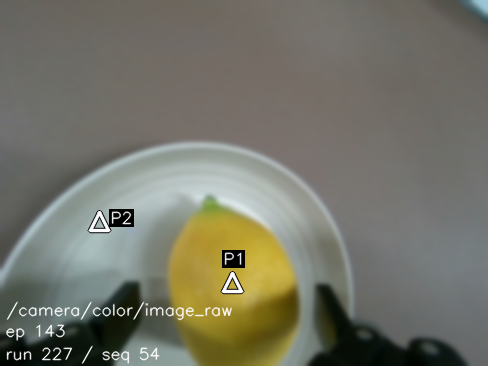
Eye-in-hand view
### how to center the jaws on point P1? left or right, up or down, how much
0.2 inches right, 1.0 inches up.

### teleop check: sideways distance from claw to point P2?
2.5 inches left.

